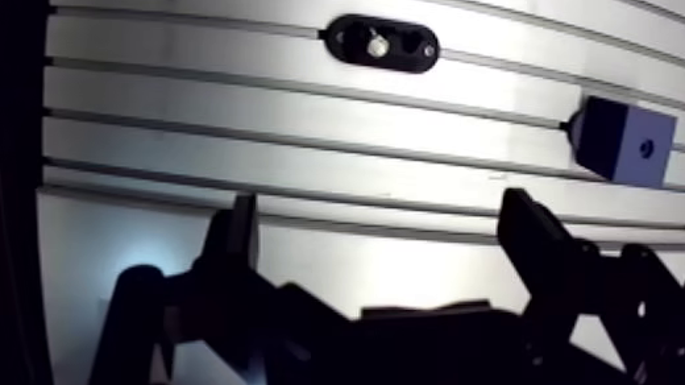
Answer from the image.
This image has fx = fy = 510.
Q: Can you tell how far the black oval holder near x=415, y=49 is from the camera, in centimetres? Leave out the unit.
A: 43.9
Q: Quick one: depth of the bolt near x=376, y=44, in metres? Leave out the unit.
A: 0.397
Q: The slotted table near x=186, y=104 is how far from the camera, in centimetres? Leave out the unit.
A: 45.9
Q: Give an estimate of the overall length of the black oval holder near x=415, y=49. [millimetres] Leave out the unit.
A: 110
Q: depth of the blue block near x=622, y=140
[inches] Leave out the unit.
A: 15.9
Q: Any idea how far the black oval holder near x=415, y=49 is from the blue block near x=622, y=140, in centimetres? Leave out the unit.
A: 22.0
